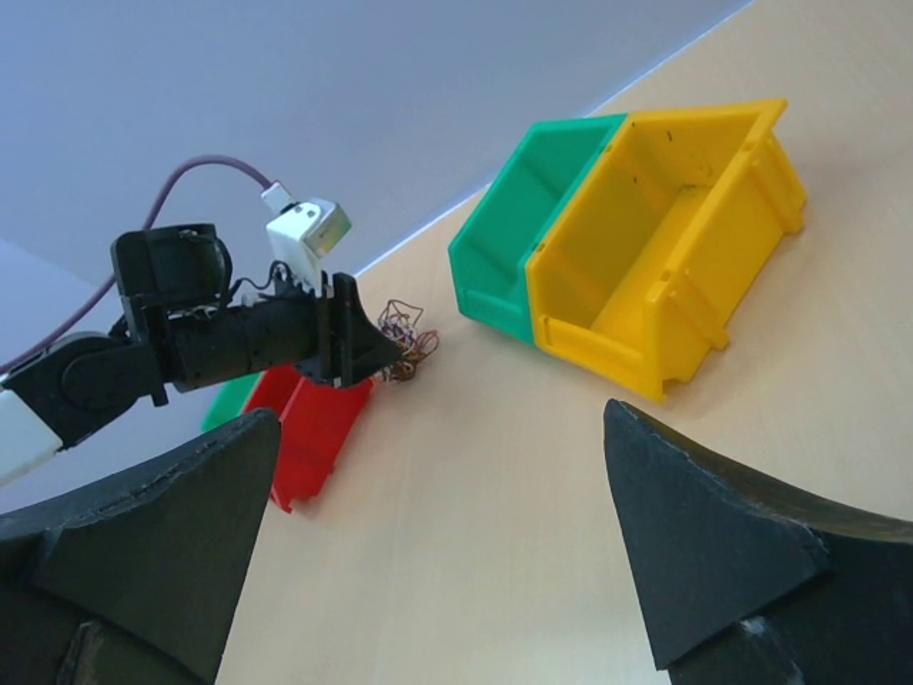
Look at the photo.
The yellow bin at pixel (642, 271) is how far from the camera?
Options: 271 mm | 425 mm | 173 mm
425 mm
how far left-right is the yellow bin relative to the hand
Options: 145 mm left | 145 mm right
145 mm right
